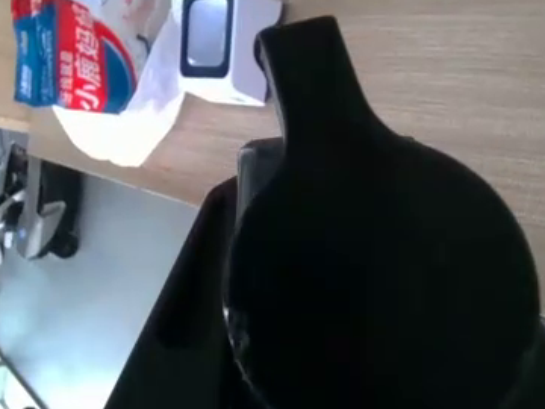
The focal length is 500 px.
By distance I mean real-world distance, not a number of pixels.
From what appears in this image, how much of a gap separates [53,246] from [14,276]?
0.859 m

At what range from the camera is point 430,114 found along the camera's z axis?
1.291 feet

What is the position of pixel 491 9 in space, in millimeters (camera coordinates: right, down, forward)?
(162, -144, 369)

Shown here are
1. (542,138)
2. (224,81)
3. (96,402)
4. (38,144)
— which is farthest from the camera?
(96,402)

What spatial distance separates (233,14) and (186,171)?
0.197m

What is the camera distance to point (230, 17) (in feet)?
1.583

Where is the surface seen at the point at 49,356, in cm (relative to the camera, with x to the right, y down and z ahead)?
(-114.3, 78.0, 251.1)

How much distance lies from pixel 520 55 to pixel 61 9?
510mm

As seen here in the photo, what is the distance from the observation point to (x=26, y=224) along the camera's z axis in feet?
7.526

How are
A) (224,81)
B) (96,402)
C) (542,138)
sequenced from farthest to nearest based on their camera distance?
(96,402)
(224,81)
(542,138)

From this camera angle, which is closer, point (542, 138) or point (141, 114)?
point (542, 138)

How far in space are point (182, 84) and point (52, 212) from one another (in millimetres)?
1938

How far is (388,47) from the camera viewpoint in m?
0.426

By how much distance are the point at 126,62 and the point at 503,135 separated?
0.471 meters

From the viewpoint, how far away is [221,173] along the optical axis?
1.822ft

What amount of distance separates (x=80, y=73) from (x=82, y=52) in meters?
0.028

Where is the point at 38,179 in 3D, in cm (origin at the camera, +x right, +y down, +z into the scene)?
(-104.8, -11.1, 222.9)

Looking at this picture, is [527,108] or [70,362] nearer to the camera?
[527,108]

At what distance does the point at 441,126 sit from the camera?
0.387 m

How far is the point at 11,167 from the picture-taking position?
8.164 ft

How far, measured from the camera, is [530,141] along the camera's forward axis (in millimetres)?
342

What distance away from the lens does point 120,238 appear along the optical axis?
7.076ft

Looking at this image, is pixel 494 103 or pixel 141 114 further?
pixel 141 114
